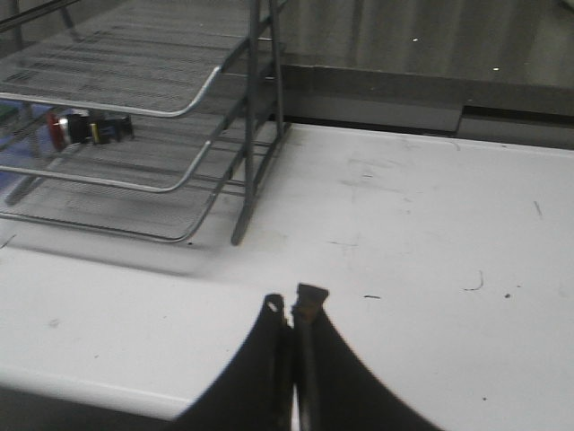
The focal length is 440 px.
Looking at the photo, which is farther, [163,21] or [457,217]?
[163,21]

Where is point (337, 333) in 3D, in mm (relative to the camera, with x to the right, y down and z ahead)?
(11, 26, 89)

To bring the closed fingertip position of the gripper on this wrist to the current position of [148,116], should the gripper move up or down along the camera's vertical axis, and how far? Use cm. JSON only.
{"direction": "up", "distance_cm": 10.9}

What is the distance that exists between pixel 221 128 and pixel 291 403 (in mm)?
351

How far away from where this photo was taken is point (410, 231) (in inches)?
19.77

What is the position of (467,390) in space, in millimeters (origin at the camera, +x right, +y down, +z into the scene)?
(143, 144, 349)

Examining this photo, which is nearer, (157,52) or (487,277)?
(487,277)

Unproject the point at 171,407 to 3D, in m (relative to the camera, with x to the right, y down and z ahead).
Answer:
(-0.085, 0.153, 0.338)

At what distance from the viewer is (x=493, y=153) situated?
25.17 inches

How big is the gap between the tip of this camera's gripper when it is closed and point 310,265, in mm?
343

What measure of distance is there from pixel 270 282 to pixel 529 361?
0.234 metres

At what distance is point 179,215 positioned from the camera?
513 mm

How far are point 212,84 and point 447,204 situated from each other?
323mm

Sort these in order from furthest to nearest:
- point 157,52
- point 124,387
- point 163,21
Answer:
1. point 163,21
2. point 157,52
3. point 124,387

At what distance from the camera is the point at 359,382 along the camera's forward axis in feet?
0.238

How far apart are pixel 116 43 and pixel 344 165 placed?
1.066ft

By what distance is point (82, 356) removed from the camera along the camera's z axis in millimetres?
368

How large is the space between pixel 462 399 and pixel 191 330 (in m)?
0.227

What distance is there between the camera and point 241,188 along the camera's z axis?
1.835 ft

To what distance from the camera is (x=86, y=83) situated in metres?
0.432

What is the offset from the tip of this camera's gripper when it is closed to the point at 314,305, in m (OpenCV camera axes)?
(0.004, -0.009, -0.014)

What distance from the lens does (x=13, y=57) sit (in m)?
0.482

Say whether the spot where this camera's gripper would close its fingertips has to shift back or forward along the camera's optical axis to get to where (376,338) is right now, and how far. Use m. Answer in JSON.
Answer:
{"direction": "forward", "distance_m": 0.269}

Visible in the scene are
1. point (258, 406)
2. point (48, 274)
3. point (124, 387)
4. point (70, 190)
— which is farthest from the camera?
point (70, 190)

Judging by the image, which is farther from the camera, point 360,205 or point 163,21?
point 163,21

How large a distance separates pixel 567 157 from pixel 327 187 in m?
0.356

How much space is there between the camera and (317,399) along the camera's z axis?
6.9cm
